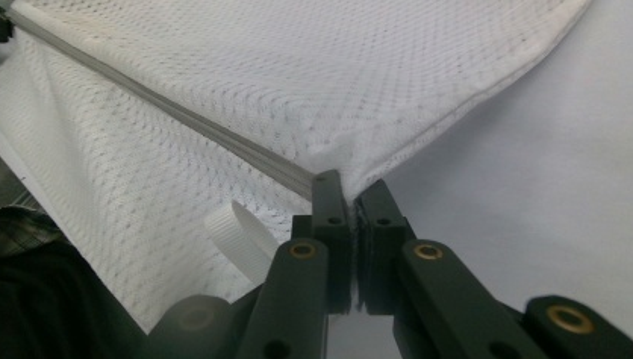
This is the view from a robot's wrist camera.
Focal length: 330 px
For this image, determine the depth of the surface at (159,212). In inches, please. 6.4 inches
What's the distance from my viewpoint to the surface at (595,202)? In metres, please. 0.135 metres
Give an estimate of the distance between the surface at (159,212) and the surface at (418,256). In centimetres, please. 13.7 centimetres
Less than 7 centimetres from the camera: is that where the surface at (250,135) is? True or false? False
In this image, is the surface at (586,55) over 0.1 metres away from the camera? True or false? True
